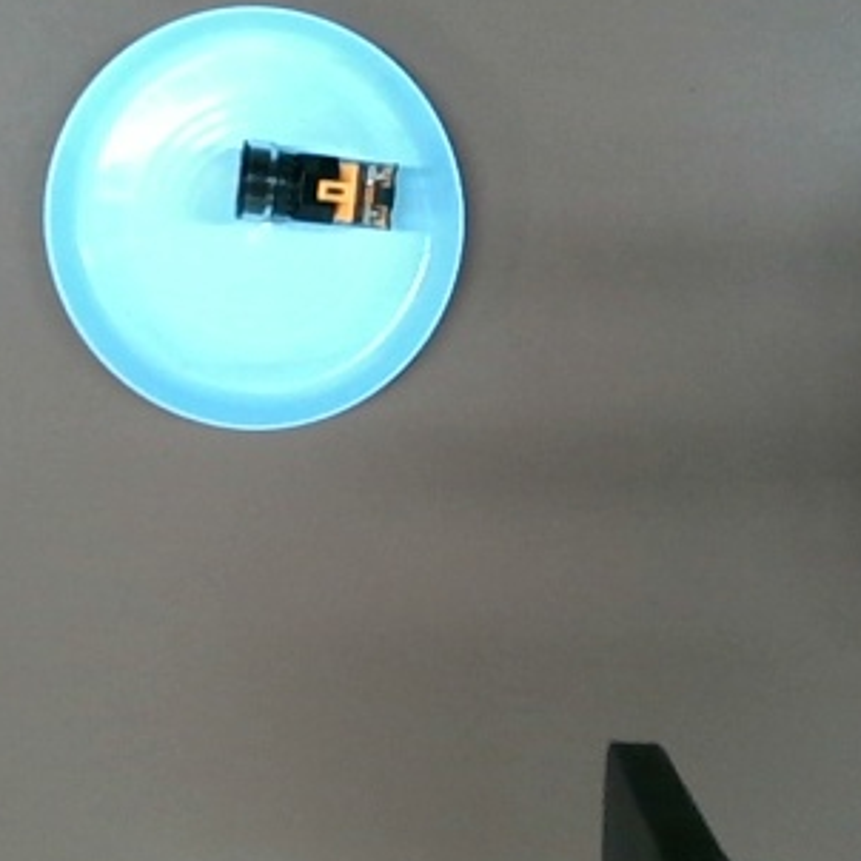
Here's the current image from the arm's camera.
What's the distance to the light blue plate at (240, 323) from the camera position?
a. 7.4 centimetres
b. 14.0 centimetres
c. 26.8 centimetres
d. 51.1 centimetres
d. 51.1 centimetres

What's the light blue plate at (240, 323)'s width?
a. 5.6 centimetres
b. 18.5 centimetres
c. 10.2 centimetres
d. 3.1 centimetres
b. 18.5 centimetres

